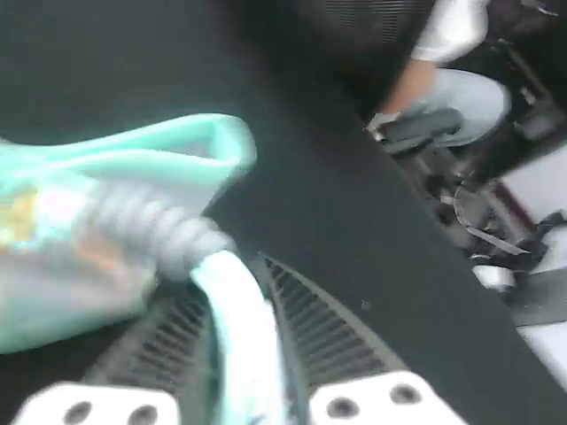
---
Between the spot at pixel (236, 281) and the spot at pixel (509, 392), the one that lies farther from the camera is the spot at pixel (509, 392).
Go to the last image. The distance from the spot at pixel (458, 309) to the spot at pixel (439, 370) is 0.081 m.
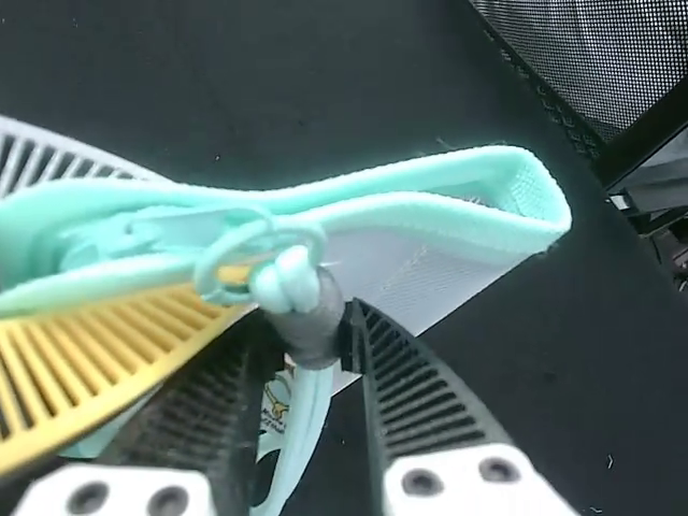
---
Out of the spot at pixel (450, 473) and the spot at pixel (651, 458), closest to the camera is the spot at pixel (450, 473).
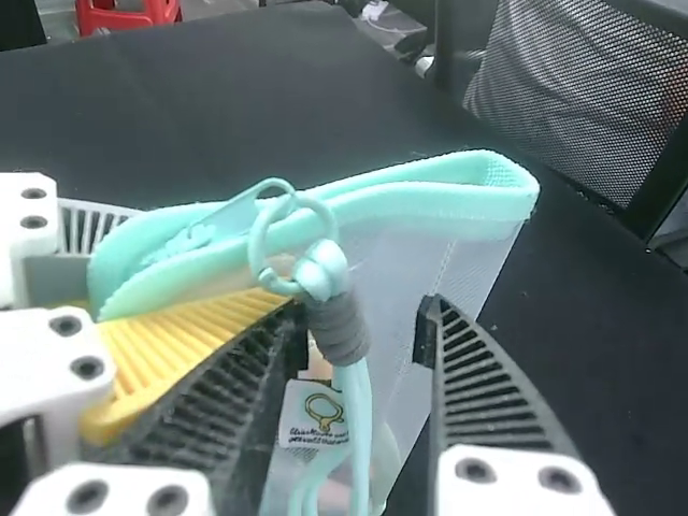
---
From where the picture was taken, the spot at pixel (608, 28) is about 0.483 m away.
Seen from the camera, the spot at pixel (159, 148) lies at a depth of 0.435 m.
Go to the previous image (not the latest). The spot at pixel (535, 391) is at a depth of 0.354 m.
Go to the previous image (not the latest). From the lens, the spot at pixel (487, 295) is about 0.375 m away.
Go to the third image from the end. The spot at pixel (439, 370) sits 0.432 m from the camera.
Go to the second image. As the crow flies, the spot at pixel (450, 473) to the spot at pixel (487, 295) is 0.317 m.
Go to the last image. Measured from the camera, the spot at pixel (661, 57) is 0.458 m away.
